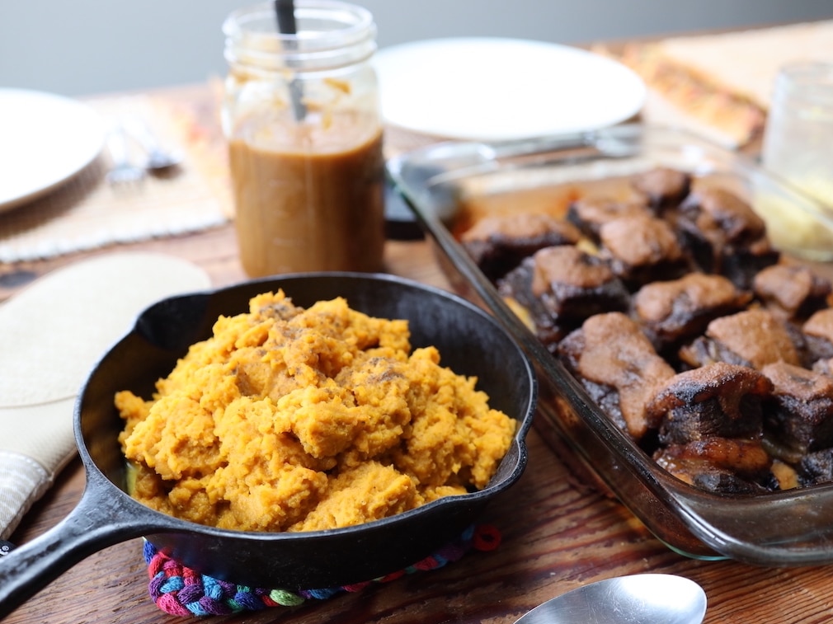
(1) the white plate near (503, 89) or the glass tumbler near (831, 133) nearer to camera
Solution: The glass tumbler
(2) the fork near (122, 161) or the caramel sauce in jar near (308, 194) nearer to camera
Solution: The caramel sauce in jar
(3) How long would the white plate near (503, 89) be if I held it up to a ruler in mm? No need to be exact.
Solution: 217 mm
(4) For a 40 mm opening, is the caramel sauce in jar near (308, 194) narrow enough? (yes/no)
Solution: No
